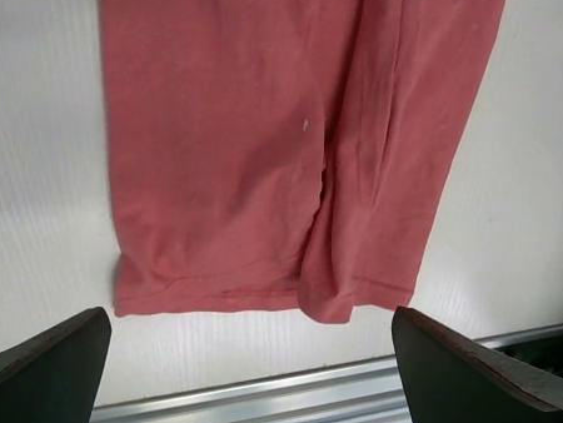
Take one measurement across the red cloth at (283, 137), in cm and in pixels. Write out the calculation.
Actual size ≈ 22.7 cm
Edge pixels: (109, 137), (459, 137)
Size in pixels = 459 - 109 = 350 px
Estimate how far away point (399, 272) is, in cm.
37.1
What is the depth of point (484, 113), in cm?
33.6
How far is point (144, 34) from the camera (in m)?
0.258
